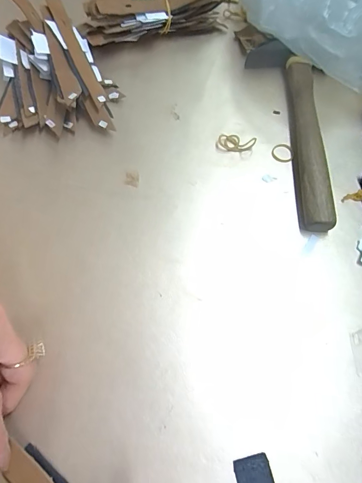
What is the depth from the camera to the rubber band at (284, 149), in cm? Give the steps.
Opposite edges: (271, 153), (292, 153)
Physical size across the view ≈ 2.0 cm
Size in pixels = 292 − 271 = 21 px
Focal length ≈ 330 px
Depth = focal length × physical size ÷ size in pixels = 330 × 2.0 ÷ 21 = 31.4 cm
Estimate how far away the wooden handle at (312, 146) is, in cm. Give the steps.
Opposite edges: (296, 57), (319, 233)
Physical size across the view ≈ 16.2 cm
Size in pixels = √((319 − 296)² + (233 − 57)²) = 177 px
Depth = focal length × physical size ÷ size in pixels = 330 × 16.2 ÷ 177 = 30.2 cm
